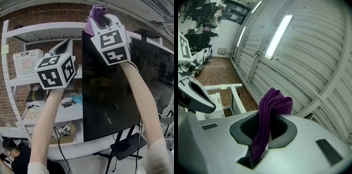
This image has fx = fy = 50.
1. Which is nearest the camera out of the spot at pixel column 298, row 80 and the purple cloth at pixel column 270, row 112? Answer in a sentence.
Between the spot at pixel column 298, row 80 and the purple cloth at pixel column 270, row 112, the one closer to the camera is the purple cloth at pixel column 270, row 112.
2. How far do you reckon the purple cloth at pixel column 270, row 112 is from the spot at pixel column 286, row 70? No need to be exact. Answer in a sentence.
Going straight from the purple cloth at pixel column 270, row 112 to the spot at pixel column 286, row 70 covers 125 cm.
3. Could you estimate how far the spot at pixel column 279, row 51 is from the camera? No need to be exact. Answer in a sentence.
The estimated depth of the spot at pixel column 279, row 51 from the camera is 118 cm.
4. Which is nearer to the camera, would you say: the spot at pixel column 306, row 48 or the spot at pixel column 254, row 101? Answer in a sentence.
Comparing how far the spot at pixel column 306, row 48 and the spot at pixel column 254, row 101 are from the camera, the nearer is the spot at pixel column 306, row 48.
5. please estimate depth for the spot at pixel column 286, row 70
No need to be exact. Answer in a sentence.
The distance from the camera to the spot at pixel column 286, row 70 is 115 cm.
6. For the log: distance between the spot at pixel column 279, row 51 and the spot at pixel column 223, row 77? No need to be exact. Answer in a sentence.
distance from the spot at pixel column 279, row 51 to the spot at pixel column 223, row 77 is roughly 209 cm
